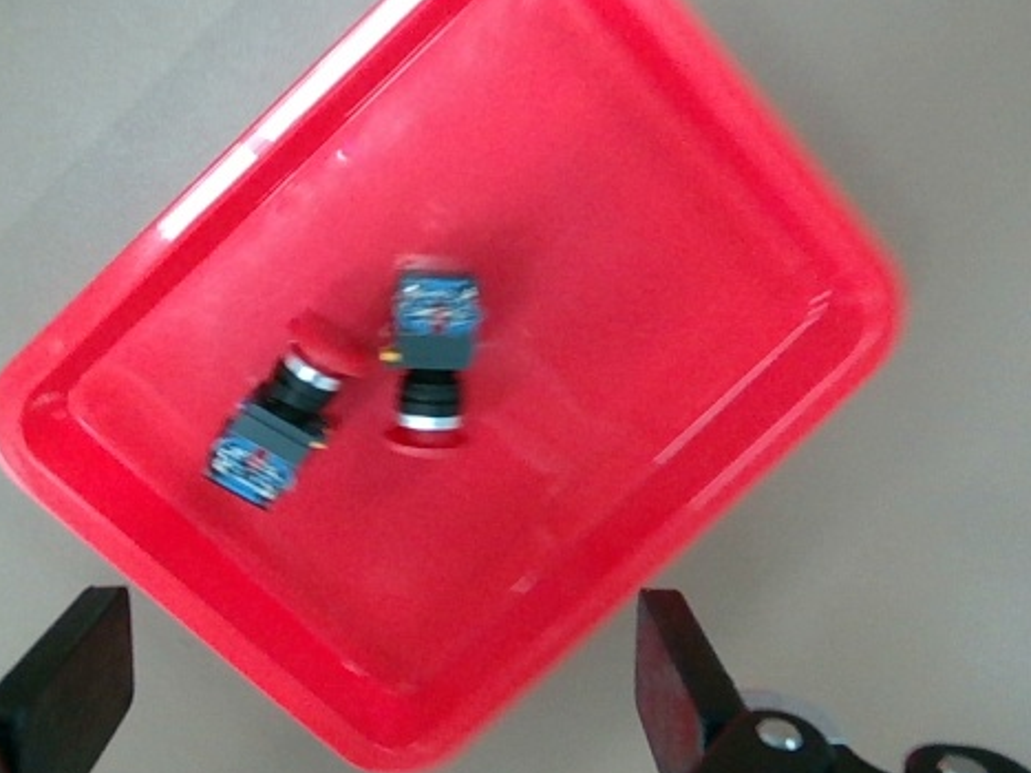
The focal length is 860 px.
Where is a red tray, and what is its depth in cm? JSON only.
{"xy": [612, 164], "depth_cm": 37.9}
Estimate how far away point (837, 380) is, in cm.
37.6
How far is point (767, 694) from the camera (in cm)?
43.1
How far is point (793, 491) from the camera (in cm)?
41.5
